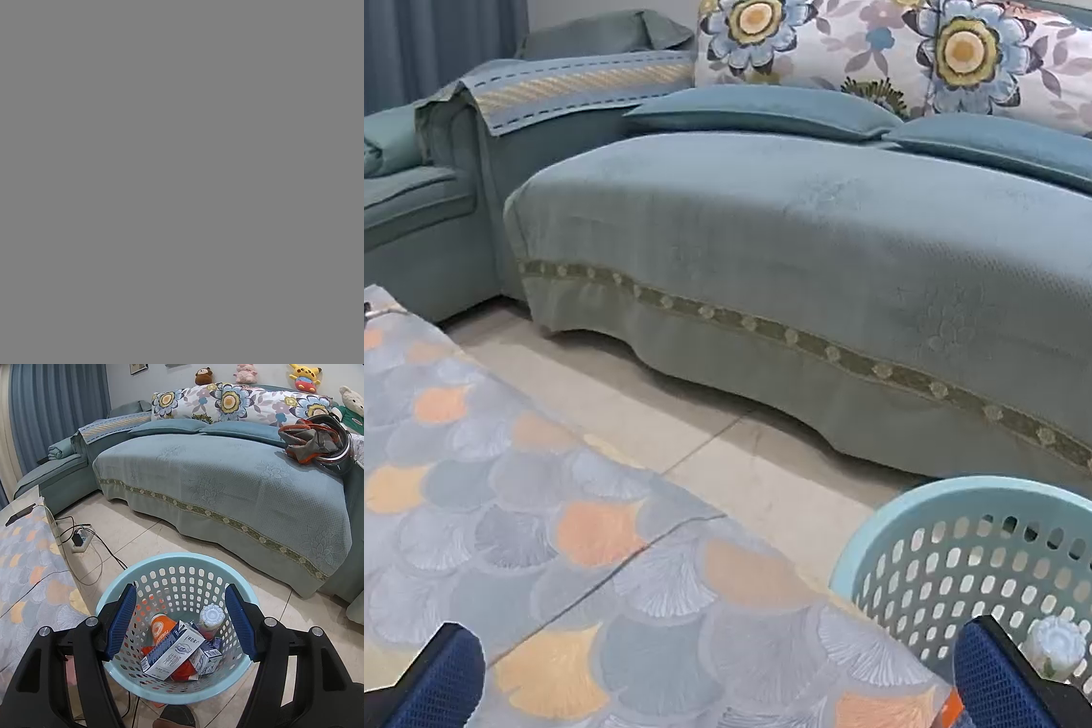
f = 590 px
Distance of the point at (389, 524) from the lens? Use m. Tell me briefly.
Answer:
Somewhere near 0.282 m.
Relative to the camera, is the point at (1028, 21) farther off than the basket at (1026, 519)? (Y/N)
Answer:
Y
Give me the difference in range between the point at (641, 72) and the point at (566, 382), the first being farther. Use m. Tell me briefly.
Answer:
Estimated 0.254 m.
Between the point at (1050, 430) and the basket at (1026, 519), what's the distance? Use m. Tell me briefly.
Answer:
Close to 0.337 m.
From the camera, how far is the point at (1050, 430)? Use m. Tell me briefly.
Answer:
0.676 m, roughly.
